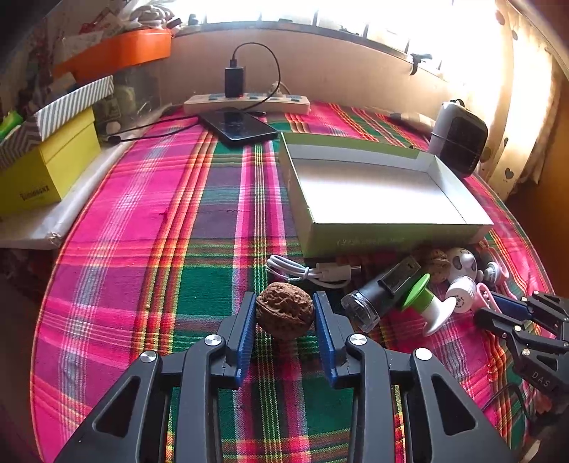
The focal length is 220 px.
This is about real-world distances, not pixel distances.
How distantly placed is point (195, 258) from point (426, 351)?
15.1 cm

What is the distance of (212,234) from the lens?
167 millimetres

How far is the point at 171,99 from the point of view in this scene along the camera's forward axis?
16.97 inches

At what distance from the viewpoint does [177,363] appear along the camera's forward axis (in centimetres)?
6.8

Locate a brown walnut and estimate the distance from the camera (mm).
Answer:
(285, 315), 101 mm

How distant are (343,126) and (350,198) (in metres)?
0.242

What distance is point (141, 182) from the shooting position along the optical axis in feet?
0.667

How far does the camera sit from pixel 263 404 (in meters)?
0.095

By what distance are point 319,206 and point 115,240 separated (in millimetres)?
189

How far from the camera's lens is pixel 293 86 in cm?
47.0

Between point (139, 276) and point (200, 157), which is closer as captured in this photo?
point (139, 276)

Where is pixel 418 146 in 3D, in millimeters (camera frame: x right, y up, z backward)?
(292, 206, -378)

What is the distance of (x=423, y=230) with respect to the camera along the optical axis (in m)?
0.152

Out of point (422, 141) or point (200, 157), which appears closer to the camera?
point (200, 157)

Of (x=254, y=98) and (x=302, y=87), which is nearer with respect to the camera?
(x=254, y=98)

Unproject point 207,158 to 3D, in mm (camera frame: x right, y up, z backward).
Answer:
(-92, 101, -239)

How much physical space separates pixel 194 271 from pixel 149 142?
0.261 m

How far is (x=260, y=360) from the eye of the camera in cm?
11.2

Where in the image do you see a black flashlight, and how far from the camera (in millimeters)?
(381,292), 123 millimeters

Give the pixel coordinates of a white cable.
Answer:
[309, 272]
